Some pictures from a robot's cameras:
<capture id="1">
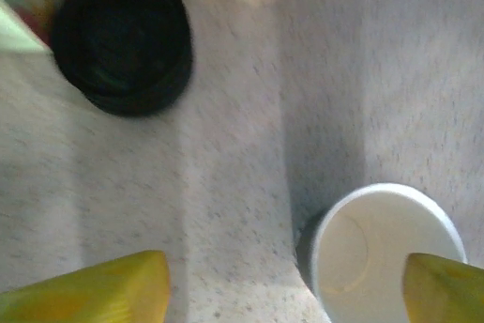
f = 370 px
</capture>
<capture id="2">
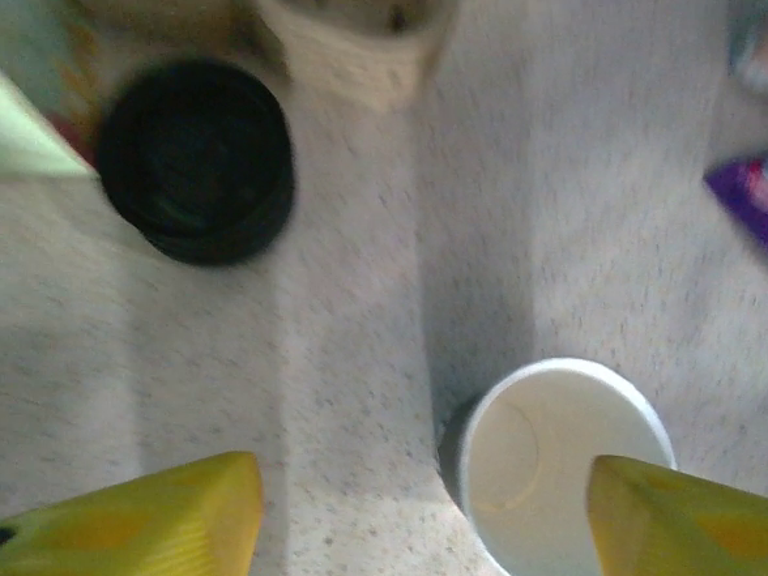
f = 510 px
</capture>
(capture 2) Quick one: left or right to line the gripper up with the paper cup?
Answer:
Right
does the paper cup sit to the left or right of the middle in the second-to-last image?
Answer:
Right
